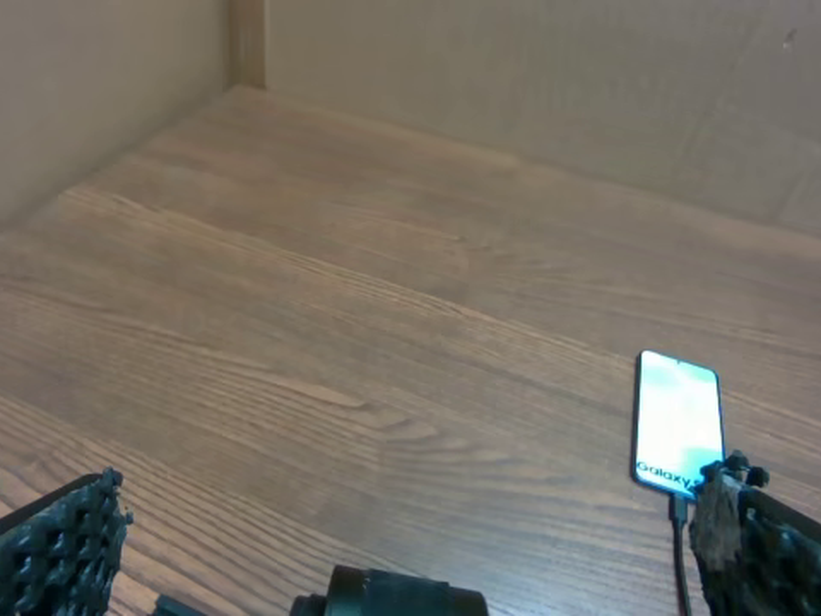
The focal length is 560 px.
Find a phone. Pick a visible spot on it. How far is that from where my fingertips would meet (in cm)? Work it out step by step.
Where the fingertips would meet: at (382, 506), depth ≈ 9.5 cm
Phone: at (678, 409), depth ≈ 51.2 cm
Ahead = object depth - fingertip depth = 51.2 - 9.5 = 41.7 cm
Right of the fingertips ≈ 26.9 cm
Down from the fingertips ≈ 5.9 cm
Total distance = √(ahead² + right² + down²) = √(41.7² + 26.9² + 5.9²) = 50.0 cm
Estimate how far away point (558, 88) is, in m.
0.79
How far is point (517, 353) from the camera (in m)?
0.55
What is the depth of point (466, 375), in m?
0.53
